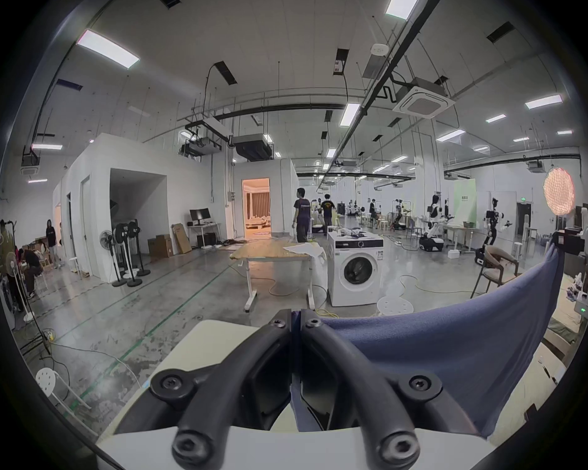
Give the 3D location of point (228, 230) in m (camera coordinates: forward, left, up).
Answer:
(6.332, 2.465, 0.186)

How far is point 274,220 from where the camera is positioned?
6.833m

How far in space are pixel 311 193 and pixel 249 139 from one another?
155.60 inches

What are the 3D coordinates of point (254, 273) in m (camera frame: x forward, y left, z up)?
(3.245, 0.744, -0.727)

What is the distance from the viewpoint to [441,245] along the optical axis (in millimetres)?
3733

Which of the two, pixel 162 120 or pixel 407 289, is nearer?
pixel 407 289

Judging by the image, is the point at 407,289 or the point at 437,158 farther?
the point at 437,158

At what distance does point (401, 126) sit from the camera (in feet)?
20.282

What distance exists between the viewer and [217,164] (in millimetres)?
5858

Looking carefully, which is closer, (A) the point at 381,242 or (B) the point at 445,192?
(A) the point at 381,242

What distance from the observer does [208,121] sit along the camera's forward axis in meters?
3.303

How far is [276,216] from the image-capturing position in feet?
22.325

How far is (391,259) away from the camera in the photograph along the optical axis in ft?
11.879

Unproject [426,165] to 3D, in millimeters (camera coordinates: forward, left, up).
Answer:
(5320, -5252, 2762)

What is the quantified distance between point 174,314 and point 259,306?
1.104 meters

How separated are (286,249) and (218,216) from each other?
5.001 meters

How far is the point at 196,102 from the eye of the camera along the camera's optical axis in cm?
448.3

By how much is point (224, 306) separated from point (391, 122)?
914.5 centimetres

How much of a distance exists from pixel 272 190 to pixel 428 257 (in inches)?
224.29

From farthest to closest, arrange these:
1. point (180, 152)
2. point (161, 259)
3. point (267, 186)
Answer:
point (267, 186) → point (180, 152) → point (161, 259)

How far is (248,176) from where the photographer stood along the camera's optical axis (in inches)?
259.53

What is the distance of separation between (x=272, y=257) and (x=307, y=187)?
262.98 inches

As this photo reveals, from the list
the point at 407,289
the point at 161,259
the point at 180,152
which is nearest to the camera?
the point at 407,289
